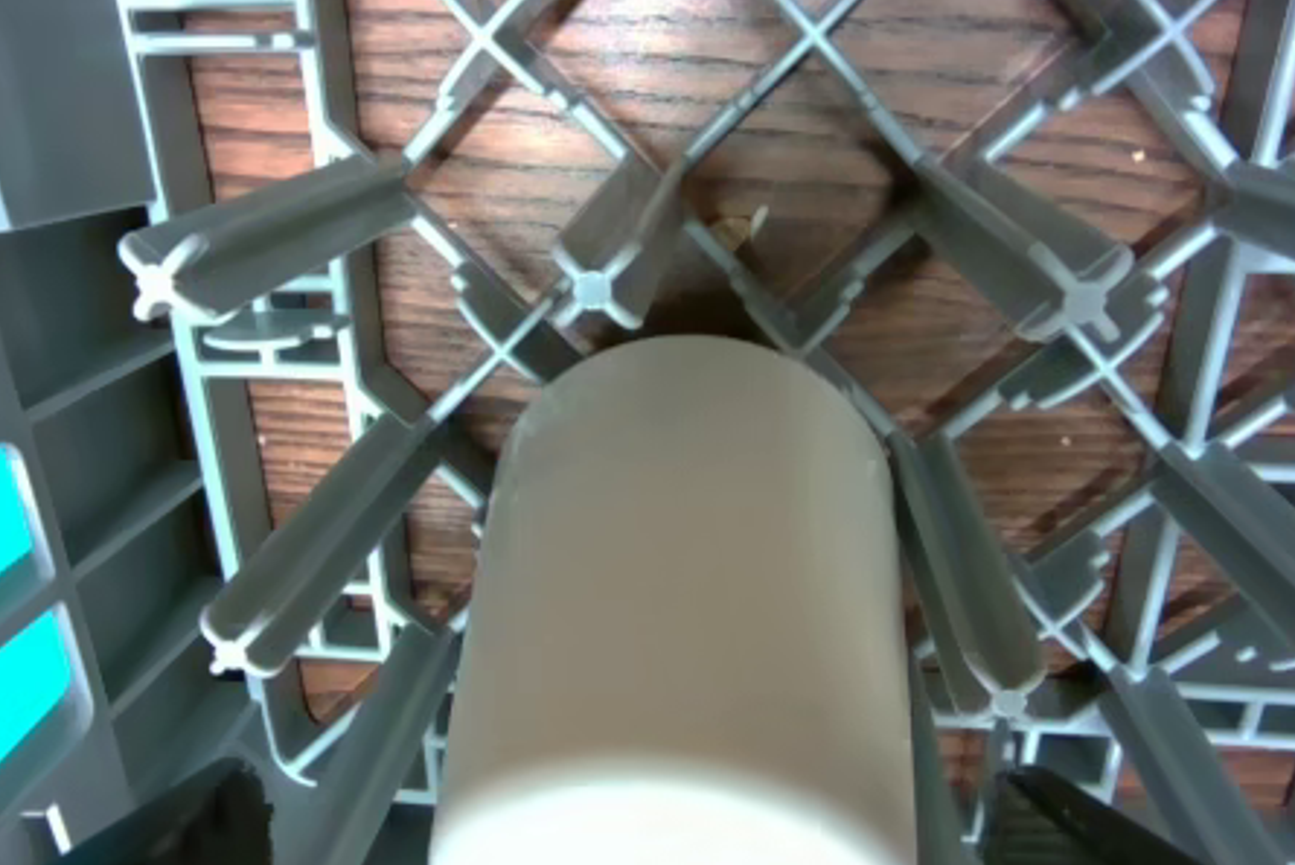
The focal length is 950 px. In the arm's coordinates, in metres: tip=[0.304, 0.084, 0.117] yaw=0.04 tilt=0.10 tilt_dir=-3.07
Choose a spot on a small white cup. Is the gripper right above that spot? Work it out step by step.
Small white cup: pixel (679, 674)
Spot straight below the gripper: (630, 771)
Offset right in the image: about 0.004 m
Offset up in the image: about 0.006 m
Image right, in the arm's axes = (cos(yaw), sin(yaw)) = (cos(0.04), sin(0.04)) = (0.999, 0.040)
Image up, in the arm's axes = (-sin(yaw), cos(yaw)) = (-0.040, 0.999)
Move = offset right * image right + offset up * image up = 0.004 * (0.999, 0.040) + 0.006 * (-0.040, 0.999) = (0.004, 0.006) m
Goal = tip + move = (0.304, 0.084) + (0.004, 0.006) = (0.308, 0.090) m
Distance to move = sqrt(0.004^2 + 0.006^2) = 0.007 m
Lined up (within 0.02 m)? 0.007 < 0.02, so yes
